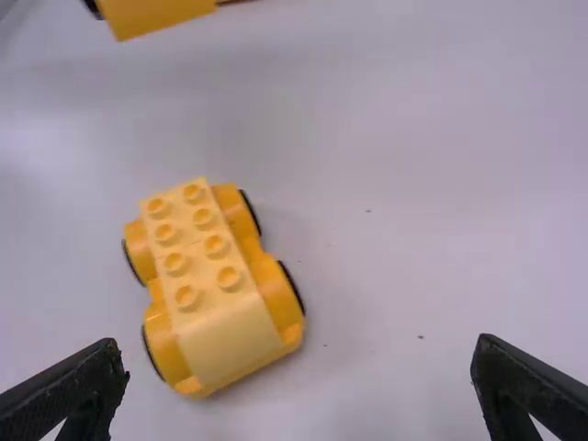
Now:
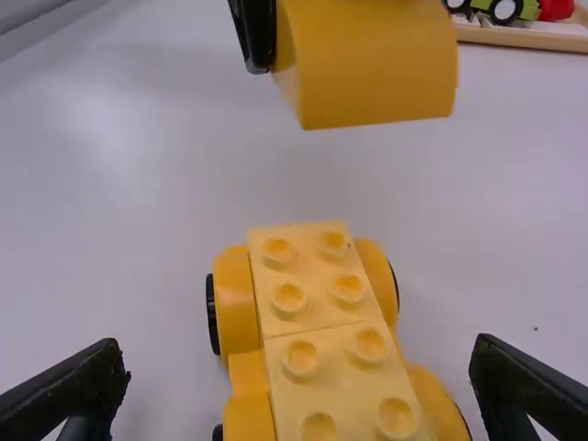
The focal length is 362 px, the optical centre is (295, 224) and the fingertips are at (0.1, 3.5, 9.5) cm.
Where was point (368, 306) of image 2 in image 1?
[217, 224]
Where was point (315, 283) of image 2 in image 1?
[182, 219]
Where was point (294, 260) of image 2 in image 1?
[167, 209]
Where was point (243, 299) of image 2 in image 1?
[143, 245]
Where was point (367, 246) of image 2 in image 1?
[221, 188]
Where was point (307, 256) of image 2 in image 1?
[176, 205]
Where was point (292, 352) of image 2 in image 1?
[168, 260]
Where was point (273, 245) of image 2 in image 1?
[153, 204]
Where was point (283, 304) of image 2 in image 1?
[161, 237]
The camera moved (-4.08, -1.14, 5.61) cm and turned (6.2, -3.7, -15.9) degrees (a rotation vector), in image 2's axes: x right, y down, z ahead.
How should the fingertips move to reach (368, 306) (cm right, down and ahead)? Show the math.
In image 1: (217, 224)
Lens distortion: small
Corrected for the turn = (217, 224) rotated by (-6.2, 3.7, 15.9) degrees = (238, 245)
Parallax in x = 238 - 368 = -130 px
Pixels from centre = 238 - 295 = -57 px
Depth = (focal length * move right - pixels from centre * move ahead) / parallax = (362 * (-4.08) - (-57) * 5.61) / (-130) = (-1476.96 - (-319.77)) / (-130) = -1157.19 / (-130) = 8.9 cm
Right of the camera = (x - centre x) * depth / focal length = (368 - 295) * 8.9 / 362 = 1.8 cm
Down from the camera = (y - centre y) * depth / focal length = (306 - 224) * 8.9 / 362 = 2.0 cm
Offset = (right, down, depth) - fingertips = (1.8, 2.0, 8.9) - (0.1, 3.5, 9.5) = (1.7, -1.5, -0.6) cm
Would closing now pinch that exact spot? maybe
